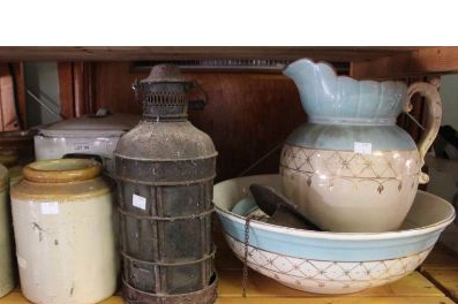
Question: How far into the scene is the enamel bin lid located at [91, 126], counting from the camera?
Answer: about 1333mm

